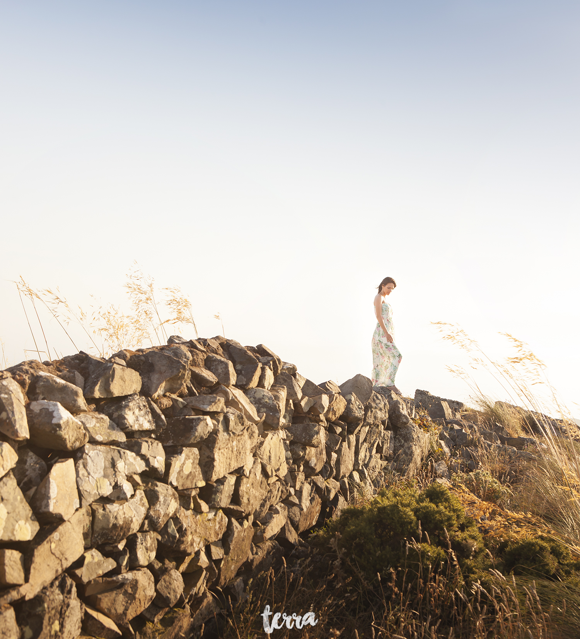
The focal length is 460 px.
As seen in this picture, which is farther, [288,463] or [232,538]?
[288,463]

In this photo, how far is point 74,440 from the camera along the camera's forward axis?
8.27 feet

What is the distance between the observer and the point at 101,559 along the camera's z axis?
2.60 meters

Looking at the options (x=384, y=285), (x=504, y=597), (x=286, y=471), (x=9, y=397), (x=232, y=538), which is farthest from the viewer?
(x=384, y=285)

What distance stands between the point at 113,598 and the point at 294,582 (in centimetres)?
163

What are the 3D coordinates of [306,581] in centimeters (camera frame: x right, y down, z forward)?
(14, 210, 371)

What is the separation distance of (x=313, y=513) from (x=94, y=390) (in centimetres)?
269

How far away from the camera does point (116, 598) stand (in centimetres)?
263

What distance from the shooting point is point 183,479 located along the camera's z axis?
315 cm

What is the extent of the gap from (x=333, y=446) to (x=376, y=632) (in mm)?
1884

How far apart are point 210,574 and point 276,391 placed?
1.54m

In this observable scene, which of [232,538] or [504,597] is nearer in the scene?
[504,597]

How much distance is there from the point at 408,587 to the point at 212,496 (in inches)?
62.7

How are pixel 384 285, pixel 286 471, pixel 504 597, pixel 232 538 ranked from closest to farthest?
1. pixel 504 597
2. pixel 232 538
3. pixel 286 471
4. pixel 384 285

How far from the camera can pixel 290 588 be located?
3.67 meters

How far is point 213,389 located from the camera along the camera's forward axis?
3.64 m

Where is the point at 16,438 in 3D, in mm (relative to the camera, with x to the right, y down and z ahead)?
(-1378, 600, 2328)

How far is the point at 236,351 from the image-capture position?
4090mm

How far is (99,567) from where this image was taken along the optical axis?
2.57 m

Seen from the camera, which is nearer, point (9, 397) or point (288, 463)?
point (9, 397)

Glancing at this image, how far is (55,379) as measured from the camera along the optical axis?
2.69 m

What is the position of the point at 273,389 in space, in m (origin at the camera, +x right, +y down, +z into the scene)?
(-0.15, 0.64, 4.25)

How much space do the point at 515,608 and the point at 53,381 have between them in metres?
3.36
